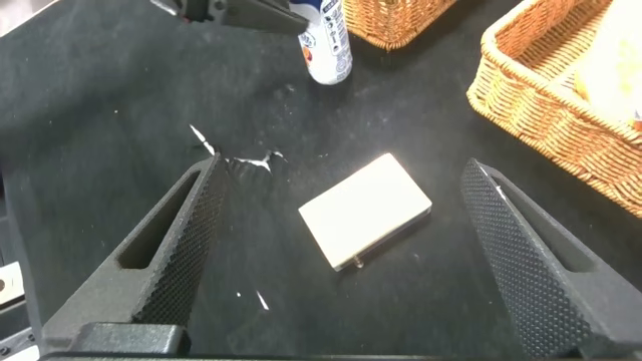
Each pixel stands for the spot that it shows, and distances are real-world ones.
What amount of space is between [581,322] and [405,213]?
200 millimetres

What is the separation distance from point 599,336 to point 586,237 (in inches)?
9.18

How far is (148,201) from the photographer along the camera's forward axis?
0.35 metres

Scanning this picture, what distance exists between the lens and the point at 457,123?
12.27 inches

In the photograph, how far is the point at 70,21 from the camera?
555 mm

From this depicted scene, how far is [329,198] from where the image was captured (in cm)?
28.8

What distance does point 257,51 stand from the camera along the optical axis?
0.42 metres

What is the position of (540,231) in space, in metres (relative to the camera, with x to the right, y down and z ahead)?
(0.064, 0.014, 0.093)

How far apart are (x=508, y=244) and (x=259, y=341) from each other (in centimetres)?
22.8

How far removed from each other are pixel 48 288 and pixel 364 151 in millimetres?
355

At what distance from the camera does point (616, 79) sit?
0.25 m

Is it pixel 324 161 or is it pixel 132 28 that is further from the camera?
pixel 132 28

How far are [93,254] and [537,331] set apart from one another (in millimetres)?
392

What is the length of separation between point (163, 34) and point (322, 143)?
33.0 cm

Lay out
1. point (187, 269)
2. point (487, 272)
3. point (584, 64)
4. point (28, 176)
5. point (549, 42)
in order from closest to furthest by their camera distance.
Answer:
1. point (187, 269)
2. point (487, 272)
3. point (584, 64)
4. point (549, 42)
5. point (28, 176)

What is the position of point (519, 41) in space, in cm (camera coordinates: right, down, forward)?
(18.7, -13.3, 30.2)

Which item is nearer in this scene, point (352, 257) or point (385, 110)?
point (352, 257)

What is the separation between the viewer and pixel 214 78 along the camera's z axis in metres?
0.42

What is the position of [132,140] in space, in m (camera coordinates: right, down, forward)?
(-0.229, -0.053, 0.399)

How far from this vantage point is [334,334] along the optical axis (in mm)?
255

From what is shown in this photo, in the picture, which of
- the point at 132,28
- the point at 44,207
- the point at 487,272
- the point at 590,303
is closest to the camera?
the point at 590,303

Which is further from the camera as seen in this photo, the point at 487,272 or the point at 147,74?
the point at 147,74

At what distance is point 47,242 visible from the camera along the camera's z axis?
0.36 metres
